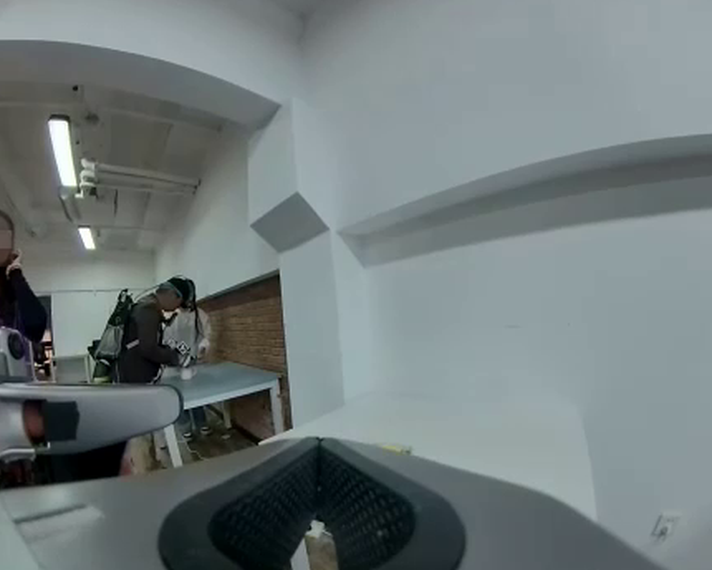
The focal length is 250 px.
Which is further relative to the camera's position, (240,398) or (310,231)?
(240,398)

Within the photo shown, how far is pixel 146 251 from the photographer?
4.754 metres

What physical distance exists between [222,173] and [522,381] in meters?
2.582

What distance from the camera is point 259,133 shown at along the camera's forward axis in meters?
1.154

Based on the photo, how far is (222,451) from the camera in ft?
5.437

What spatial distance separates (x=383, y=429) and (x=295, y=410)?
606mm

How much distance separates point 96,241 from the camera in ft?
11.546

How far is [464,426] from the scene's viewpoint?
67.3cm

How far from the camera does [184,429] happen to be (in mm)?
1858

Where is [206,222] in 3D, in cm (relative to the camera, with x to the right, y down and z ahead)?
(-150.4, -67.3, 226.9)

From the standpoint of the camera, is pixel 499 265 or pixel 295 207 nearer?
pixel 499 265

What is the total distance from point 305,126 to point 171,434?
5.481 feet

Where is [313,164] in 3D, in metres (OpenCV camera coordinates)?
(-0.167, -0.510, 1.010)

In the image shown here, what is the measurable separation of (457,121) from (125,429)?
962 millimetres

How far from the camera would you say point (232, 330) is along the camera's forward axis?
6.807 feet

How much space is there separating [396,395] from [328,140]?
3.789 feet

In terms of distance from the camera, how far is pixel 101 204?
239.8 cm

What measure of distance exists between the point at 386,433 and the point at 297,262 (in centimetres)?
81.9

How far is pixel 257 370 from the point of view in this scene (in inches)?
67.72

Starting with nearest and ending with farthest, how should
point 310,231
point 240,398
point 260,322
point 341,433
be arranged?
point 341,433 → point 310,231 → point 260,322 → point 240,398

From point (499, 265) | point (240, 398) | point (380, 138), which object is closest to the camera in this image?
point (499, 265)

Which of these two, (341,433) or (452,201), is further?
(452,201)

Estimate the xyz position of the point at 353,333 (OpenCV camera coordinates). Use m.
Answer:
(-0.008, 0.199, 1.012)
